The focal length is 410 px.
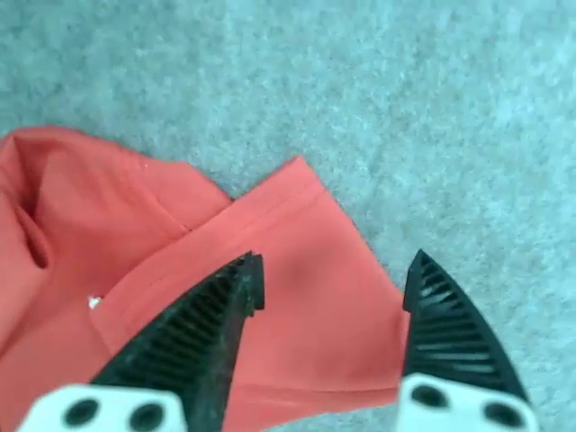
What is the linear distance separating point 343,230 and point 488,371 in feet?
0.280

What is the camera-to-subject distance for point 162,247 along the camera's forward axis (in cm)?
15.9

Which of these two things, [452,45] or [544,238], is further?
[544,238]

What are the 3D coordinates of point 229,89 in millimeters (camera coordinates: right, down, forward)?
(-18, -41, 138)

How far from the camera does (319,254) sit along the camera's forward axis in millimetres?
165

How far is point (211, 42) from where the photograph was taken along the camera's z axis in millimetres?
131

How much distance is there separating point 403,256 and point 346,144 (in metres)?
0.054

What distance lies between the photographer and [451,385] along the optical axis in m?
0.076

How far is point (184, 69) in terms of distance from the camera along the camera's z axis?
0.443 ft

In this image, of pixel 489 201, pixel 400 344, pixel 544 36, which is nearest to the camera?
pixel 544 36

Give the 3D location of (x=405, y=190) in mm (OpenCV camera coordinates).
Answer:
(46, -8, 154)

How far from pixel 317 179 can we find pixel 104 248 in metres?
0.085

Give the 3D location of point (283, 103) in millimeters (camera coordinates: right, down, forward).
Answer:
(0, -37, 140)

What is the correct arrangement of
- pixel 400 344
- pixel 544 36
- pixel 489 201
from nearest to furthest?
pixel 544 36, pixel 489 201, pixel 400 344

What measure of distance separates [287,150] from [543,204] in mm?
99

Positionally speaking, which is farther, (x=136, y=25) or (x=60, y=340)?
(x=60, y=340)

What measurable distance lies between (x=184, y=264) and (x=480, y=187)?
0.116m

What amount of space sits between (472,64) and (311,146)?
0.189ft

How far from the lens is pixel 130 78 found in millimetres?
136

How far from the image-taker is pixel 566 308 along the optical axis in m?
0.180

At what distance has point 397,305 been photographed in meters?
0.175

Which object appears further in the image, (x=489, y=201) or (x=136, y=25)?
(x=489, y=201)

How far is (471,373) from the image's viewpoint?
8.1 centimetres
